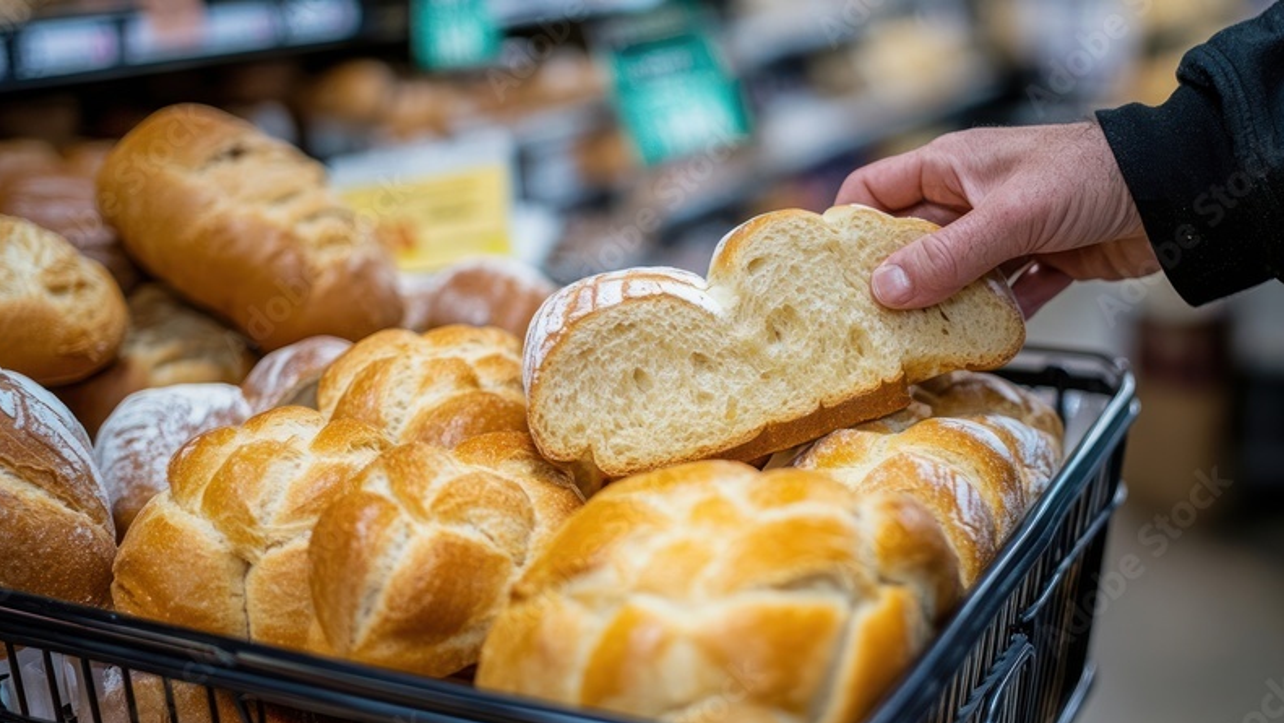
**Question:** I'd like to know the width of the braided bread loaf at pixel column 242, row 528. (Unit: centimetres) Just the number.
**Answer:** 10

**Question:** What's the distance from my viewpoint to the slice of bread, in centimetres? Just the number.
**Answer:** 66

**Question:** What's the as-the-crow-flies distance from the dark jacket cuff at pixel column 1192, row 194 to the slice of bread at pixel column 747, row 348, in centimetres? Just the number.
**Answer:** 20

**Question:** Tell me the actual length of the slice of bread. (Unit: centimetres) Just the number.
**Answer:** 19

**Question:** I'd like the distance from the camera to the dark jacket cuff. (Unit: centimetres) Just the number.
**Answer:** 69

